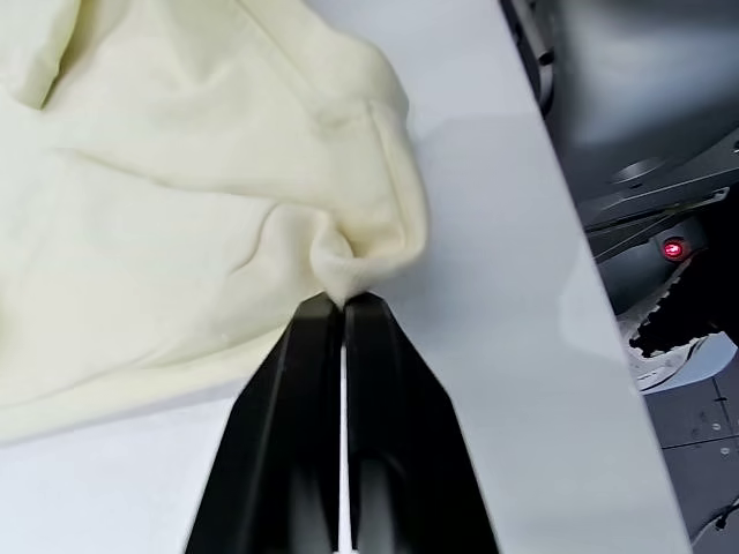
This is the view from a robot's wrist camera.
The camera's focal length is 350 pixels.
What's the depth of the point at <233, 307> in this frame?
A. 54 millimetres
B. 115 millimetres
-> B
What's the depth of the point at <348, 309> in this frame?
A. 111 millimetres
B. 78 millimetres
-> B
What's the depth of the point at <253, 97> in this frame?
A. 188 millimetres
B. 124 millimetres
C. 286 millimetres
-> B
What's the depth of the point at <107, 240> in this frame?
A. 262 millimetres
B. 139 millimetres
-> B
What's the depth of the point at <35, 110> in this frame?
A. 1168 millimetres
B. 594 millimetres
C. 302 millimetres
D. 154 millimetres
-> D
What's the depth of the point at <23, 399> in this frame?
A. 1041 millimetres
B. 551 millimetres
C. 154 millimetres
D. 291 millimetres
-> C
